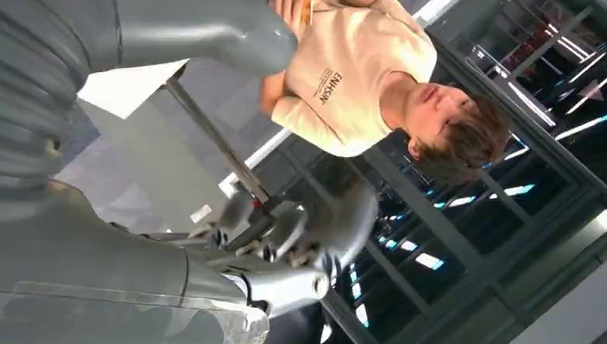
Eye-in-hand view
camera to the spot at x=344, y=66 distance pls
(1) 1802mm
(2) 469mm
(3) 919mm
(3) 919mm
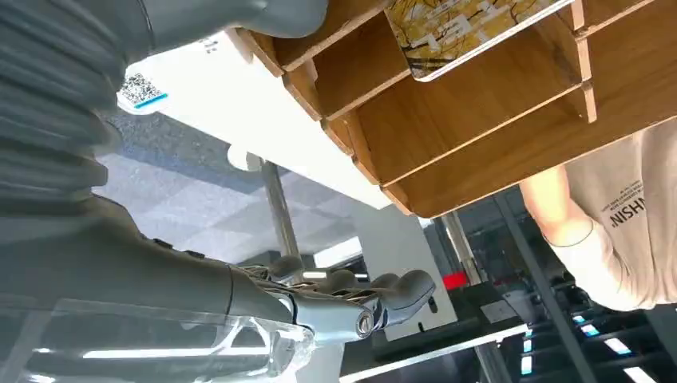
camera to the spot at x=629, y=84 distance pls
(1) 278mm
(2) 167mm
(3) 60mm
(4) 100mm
(2) 167mm
